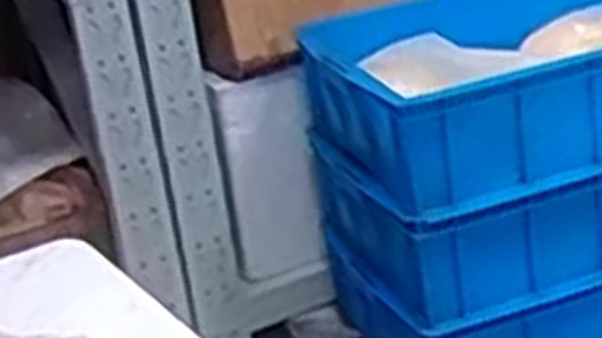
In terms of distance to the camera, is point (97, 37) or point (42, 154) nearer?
point (97, 37)

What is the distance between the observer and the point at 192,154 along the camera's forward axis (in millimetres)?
1894

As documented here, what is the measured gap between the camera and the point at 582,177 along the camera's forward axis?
5.516ft

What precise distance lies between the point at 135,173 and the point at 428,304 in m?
0.44

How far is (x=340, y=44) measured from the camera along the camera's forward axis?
1880 mm

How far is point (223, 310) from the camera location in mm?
1999

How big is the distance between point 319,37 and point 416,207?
0.36 m

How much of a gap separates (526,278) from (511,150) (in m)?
0.19

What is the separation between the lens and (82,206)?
1989 mm

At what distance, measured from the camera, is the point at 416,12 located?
1.99 m

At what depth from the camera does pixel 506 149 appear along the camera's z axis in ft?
5.32

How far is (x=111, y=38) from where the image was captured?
5.668 ft

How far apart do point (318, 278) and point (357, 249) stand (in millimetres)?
166

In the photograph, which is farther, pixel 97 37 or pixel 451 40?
pixel 451 40

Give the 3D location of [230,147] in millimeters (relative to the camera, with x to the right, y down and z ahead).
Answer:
(-99, -31, 1939)

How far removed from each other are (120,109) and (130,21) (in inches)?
4.60

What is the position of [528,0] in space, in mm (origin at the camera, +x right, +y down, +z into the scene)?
(351, -260, 2051)

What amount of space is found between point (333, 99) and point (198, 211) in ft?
0.94

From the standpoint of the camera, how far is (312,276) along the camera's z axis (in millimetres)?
2084

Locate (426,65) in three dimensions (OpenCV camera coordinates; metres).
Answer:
(0.179, -0.148, 1.921)
